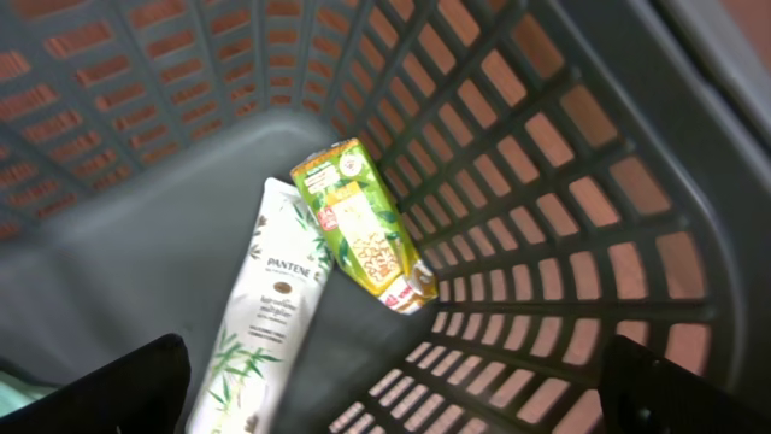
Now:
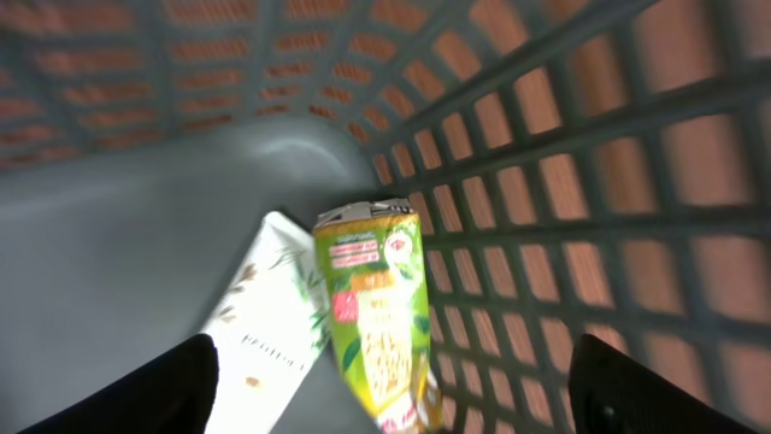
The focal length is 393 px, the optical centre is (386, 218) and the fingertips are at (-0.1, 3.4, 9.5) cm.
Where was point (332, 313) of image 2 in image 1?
[321, 225]
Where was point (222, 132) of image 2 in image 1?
[219, 134]
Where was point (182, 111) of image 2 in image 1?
[186, 123]
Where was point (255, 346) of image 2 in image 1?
[278, 265]
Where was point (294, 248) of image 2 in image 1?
[291, 200]
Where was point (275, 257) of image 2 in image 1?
[277, 206]
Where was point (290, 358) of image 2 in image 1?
[305, 268]
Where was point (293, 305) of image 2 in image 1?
[298, 234]
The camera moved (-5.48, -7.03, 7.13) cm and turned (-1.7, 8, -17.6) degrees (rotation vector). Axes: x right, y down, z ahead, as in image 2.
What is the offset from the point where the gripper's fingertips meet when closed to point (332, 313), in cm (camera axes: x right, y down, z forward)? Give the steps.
In image 1: (321, 225)
Lens distortion: small
Corrected for the turn = (321, 225) rotated by (1.7, -8, 17.6) degrees = (266, 184)
Parallax in y = 184 - 313 = -129 px
Pixels from centre = 184 - 218 = -34 px
Depth = (focal length × move down - pixels from centre × move ahead) / parallax = (393 × (-7.03) - (-34) × 7.13) / (-129) = (-2762.79 - (-242.42)) / (-129) = -2520.37 / (-129) = 19.5 cm
Right of the camera = (x - centre x) × depth / focal length = (332 - 386) × 19.5 / 393 = -2.7 cm
Down from the camera = (y - centre y) × depth / focal length = (313 - 218) × 19.5 / 393 = 4.7 cm
Offset = (right, down, depth) - fingertips = (-2.7, 4.7, 19.5) - (-0.1, 3.4, 9.5) = (-2.6, 1.3, 10.0) cm
Between the fingers? no
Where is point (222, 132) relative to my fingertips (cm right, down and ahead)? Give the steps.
In image 1: (219, 134)
Lens distortion: small
Corrected for the turn = (219, 134) rotated by (1.7, -8, 17.6) degrees = (188, 57)
Parallax in y = 57 - 132 = -75 px
Pixels from centre = 57 - 218 = -161 px
Depth = (focal length × move down - pixels from centre × move ahead) / parallax = (393 × (-7.03) - (-161) × 7.13) / (-75) = (-2762.79 - (-1147.93)) / (-75) = -1614.86 / (-75) = 21.5 cm
Right of the camera ≈ -9.1 cm
Down from the camera ≈ -4.8 cm
Offset = (right, down, depth) - fingertips = (-9.1, -4.8, 21.5) - (-0.1, 3.4, 9.5) = (-9.0, -8.2, 12.0) cm
Between the fingers? no
